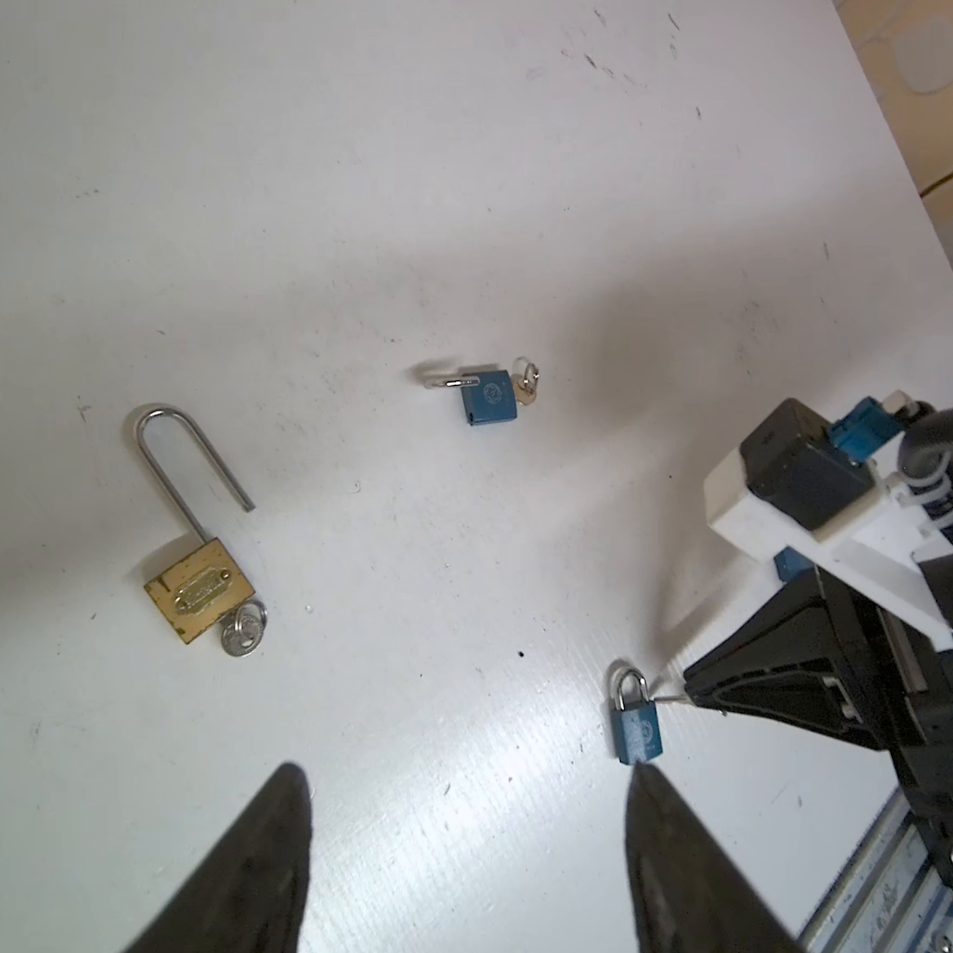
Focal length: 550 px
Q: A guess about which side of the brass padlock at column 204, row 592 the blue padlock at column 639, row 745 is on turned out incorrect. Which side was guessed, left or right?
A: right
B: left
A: B
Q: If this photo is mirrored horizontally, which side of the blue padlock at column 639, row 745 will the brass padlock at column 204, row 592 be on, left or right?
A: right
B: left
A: A
